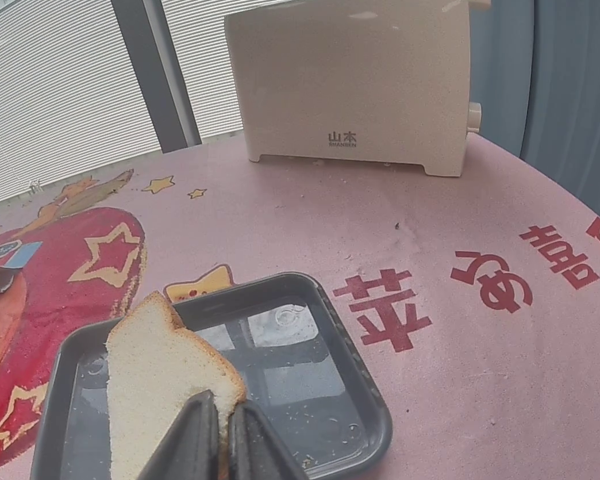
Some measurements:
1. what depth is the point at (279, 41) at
24.3 cm.
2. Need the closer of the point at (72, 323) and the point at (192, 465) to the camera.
The point at (192, 465).
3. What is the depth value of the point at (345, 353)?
13.1 cm.
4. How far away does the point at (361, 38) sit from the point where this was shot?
22.4 cm.
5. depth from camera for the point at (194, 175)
33.2 cm.
